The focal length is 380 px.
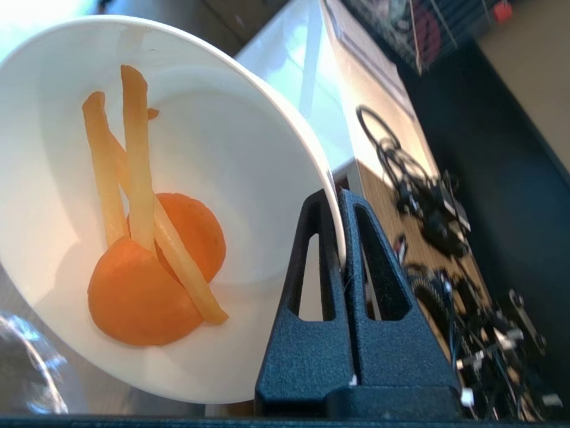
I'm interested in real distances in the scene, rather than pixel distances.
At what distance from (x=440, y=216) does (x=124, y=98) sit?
0.502m

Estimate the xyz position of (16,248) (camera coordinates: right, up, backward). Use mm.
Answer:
(-91, -12, -135)

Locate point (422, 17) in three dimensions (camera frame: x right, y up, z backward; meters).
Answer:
(0.303, 0.430, -0.820)

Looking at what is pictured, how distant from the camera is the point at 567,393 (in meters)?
0.594

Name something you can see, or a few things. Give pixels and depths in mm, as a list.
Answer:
- dish (220,149): 150 mm
- scraps (152,249): 151 mm

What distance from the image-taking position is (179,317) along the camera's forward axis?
154 mm

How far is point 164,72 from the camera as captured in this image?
129 mm

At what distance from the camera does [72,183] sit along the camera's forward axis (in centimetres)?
14.7

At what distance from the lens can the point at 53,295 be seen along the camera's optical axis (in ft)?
0.473

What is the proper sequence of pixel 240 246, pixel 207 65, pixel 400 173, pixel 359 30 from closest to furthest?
pixel 207 65 → pixel 240 246 → pixel 400 173 → pixel 359 30

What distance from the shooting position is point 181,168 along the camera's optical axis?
159 millimetres

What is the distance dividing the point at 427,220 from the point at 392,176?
8.0 centimetres

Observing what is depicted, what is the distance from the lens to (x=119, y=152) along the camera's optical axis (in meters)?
0.147

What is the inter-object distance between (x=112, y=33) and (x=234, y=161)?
59 mm

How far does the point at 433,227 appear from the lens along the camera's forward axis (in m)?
0.520

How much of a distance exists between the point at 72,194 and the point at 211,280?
0.207 feet

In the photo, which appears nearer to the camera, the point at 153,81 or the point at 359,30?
the point at 153,81

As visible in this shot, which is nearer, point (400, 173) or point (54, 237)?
point (54, 237)
